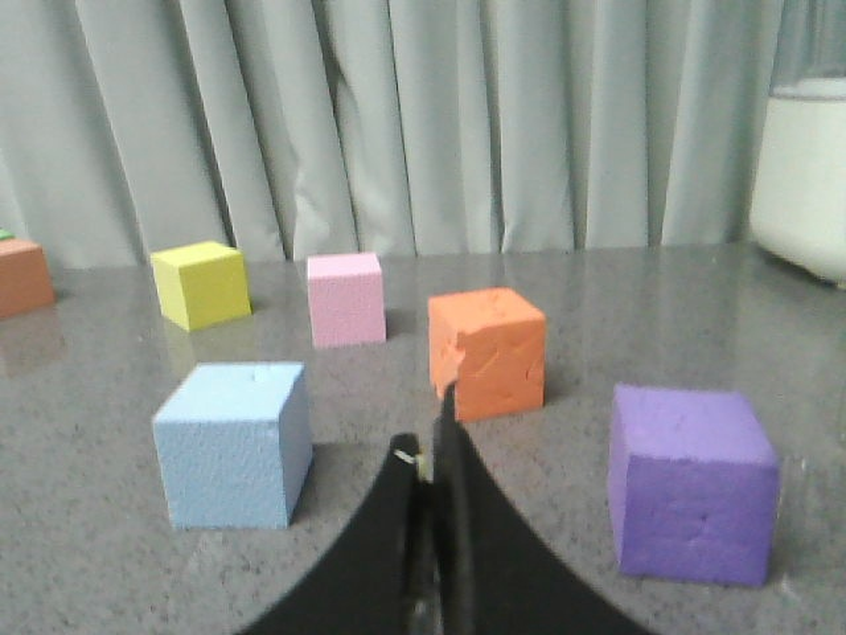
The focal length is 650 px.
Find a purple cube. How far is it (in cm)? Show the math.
Location: (694, 462)
Edges: (686, 579), (700, 392)
Size in pixels = √((700 - 686)² + (579 - 392)²) = 188 px
Real size ≈ 8.2 cm
Depth = focal length × real size / size in pixels = 650 × 8.2 / 188 = 28.4 cm
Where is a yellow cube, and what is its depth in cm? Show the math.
Location: (201, 278)
Edges: (159, 294), (246, 276)
Size in pixels = √((246 - 159)² + (294 - 276)²) = 89 px
Real size ≈ 8.1 cm
Depth = focal length × real size / size in pixels = 650 × 8.1 / 89 = 59.2 cm
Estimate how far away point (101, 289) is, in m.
0.711
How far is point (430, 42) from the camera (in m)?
0.699
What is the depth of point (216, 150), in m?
0.744
